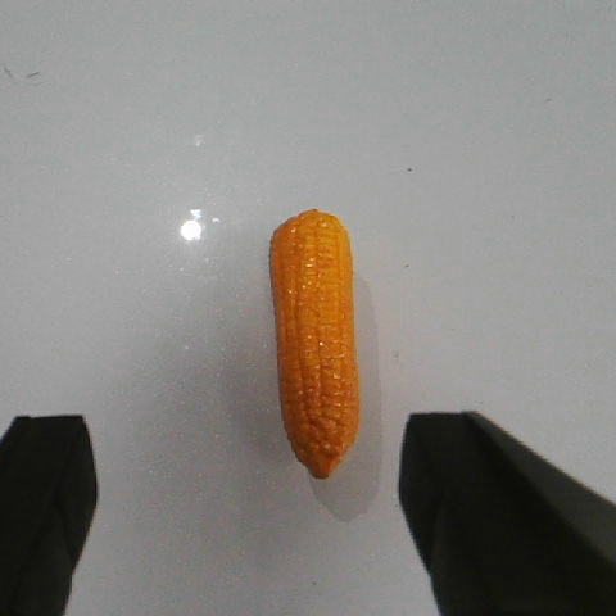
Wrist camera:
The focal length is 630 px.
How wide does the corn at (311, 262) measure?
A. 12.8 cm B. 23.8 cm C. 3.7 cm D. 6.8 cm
C. 3.7 cm
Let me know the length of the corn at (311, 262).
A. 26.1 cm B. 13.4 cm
B. 13.4 cm
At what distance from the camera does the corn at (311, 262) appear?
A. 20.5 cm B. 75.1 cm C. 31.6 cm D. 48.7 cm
C. 31.6 cm
